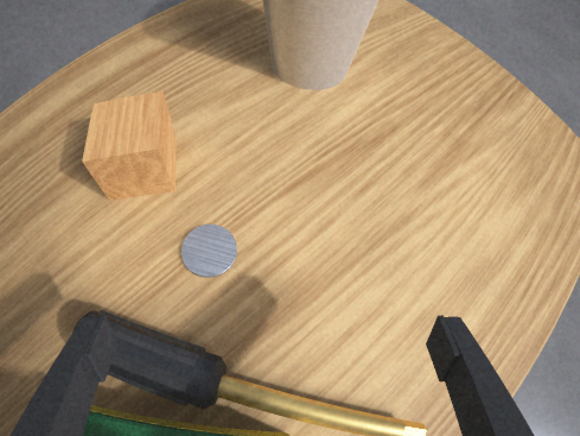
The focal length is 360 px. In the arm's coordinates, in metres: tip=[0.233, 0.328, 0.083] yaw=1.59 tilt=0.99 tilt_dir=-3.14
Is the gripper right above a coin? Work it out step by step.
Coin: pixel (209, 251)
Where the gripper would land if it went straight down: (268, 352)
Offset right in the picture ≈ -0.027 m
Offset up in the picture ≈ 0.044 m
Picture right, in the arm's axes = (cos(yaw), sin(yaw)) = (cos(1.59), sin(1.59)) = (-0.019, 1.000)
Picture up, in the arm's axes = (-sin(yaw), cos(yaw)) = (-1.000, -0.019)
Move = offset right × picture right + offset up × picture up = -0.027 × (-0.019, 1.000) + 0.044 × (-1.000, -0.019) = (-0.043, -0.028) m
Goal = tip + move = (0.233, 0.328) + (-0.043, -0.028) = (0.190, 0.300) m
Length of the move = √((-0.043)² + (-0.028)²) = 0.051 m
Lined up (within 0.02 m)? 0.051 ≥ 0.02, so no
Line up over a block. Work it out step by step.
Block: pixel (132, 146)
Where the gripper would land if it went straight down: (268, 352)
Offset right in the picture ≈ -0.059 m
Offset up in the picture ≈ 0.077 m
Picture right, in the arm's axes = (cos(yaw), sin(yaw)) = (cos(1.59), sin(1.59)) = (-0.019, 1.000)
Picture up, in the arm's axes = (-sin(yaw), cos(yaw)) = (-1.000, -0.019)
Move = offset right × picture right + offset up × picture up = -0.059 × (-0.019, 1.000) + 0.077 × (-1.000, -0.019) = (-0.076, -0.060) m
Goal = tip + move = (0.233, 0.328) + (-0.076, -0.060) = (0.157, 0.268) m
Length of the move = √((-0.076)² + (-0.060)²) = 0.097 m
Lined up before the move (within 0.02 m)? 0.097 ≥ 0.02, so no
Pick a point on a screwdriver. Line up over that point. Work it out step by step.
Screwdriver: pixel (206, 380)
Where the gripper would land if it went straight down: (268, 352)
Offset right in the picture ≈ -0.022 m
Offset up in the picture ≈ -0.013 m
Picture right, in the arm's axes = (cos(yaw), sin(yaw)) = (cos(1.59), sin(1.59)) = (-0.019, 1.000)
Picture up, in the arm's axes = (-sin(yaw), cos(yaw)) = (-1.000, -0.019)
Move = offset right × picture right + offset up × picture up = -0.022 × (-0.019, 1.000) + (-0.013) × (-1.000, -0.019) = (0.013, -0.022) m
Goal = tip + move = (0.233, 0.328) + (0.013, -0.022) = (0.246, 0.306) m
Length of the move = √(0.013² + (-0.022)²) = 0.026 m
Lined up before the move (within 0.02 m)? 0.026 ≥ 0.02, so no
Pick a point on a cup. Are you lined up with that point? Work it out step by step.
Cup: pixel (318, 18)
Where the gripper would land if it went straight down: (268, 352)
Offset right in the picture ≈ 0.021 m
Offset up in the picture ≈ 0.141 m
Picture right, in the arm's axes = (cos(yaw), sin(yaw)) = (cos(1.59), sin(1.59)) = (-0.019, 1.000)
Picture up, in the arm's axes = (-sin(yaw), cos(yaw)) = (-1.000, -0.019)
Move = offset right × picture right + offset up × picture up = 0.021 × (-0.019, 1.000) + 0.141 × (-1.000, -0.019) = (-0.141, 0.018) m
Goal = tip + move = (0.233, 0.328) + (-0.141, 0.018) = (0.092, 0.346) m
Length of the move = √((-0.141)² + 0.018²) = 0.142 m
Lined up (within 0.02 m)? 0.142 ≥ 0.02, so no
